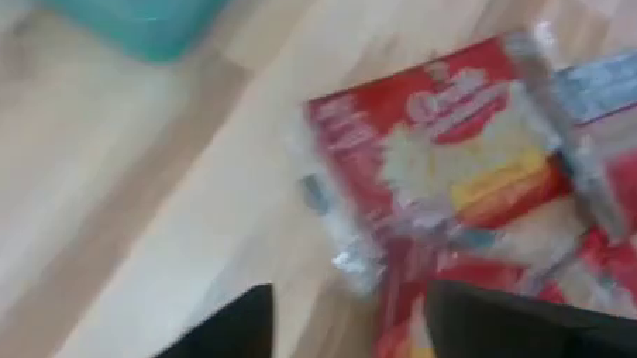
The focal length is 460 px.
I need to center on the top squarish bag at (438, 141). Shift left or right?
right
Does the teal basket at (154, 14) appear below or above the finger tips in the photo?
In the photo, the teal basket at (154, 14) is above the finger tips.
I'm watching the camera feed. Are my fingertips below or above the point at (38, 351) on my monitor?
In the camera image, the fingertips are above the point at (38, 351).
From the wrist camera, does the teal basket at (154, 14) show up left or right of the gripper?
For the teal basket at (154, 14), it's left.
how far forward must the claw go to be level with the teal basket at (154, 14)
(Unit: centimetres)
14.7 centimetres ahead.
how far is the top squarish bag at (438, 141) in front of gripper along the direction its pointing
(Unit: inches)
6.2 inches.
